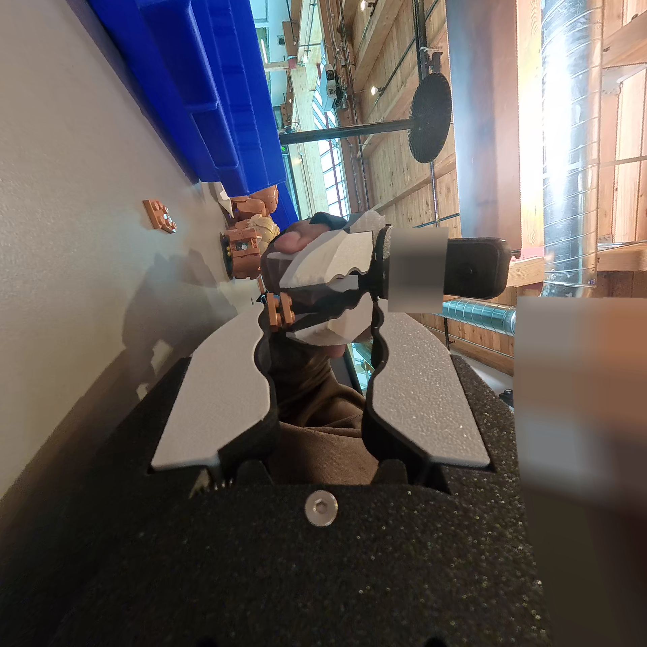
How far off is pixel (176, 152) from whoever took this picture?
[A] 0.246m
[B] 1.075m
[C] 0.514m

[A] 0.246m

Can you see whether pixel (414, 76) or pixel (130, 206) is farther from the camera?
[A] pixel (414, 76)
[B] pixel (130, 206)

[A] pixel (414, 76)

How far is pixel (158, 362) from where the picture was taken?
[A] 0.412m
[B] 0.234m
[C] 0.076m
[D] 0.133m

[D] 0.133m

